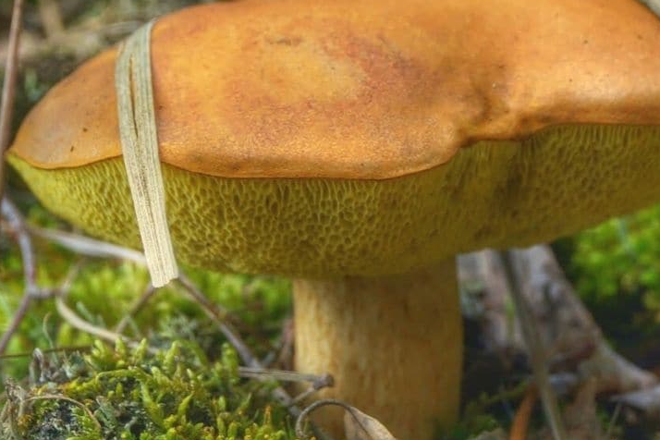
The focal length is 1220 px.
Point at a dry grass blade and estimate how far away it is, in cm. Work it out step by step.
Position in the image: (143, 152)
Opposite edges: (130, 35), (161, 286)
Apparent size = sqrt((161 - 130)^2 + (286 - 35)^2) = 253 px
True size: about 2.7 cm
Distance = focal length * true size / apparent size = 1220 * 2.7 / 253 = 13.0 cm
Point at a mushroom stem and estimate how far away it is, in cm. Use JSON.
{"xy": [385, 351], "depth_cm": 16.4}
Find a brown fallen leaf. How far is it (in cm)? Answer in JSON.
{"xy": [366, 436], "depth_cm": 14.8}
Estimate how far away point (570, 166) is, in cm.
14.0
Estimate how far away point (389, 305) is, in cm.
16.3
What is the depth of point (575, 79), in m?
0.135
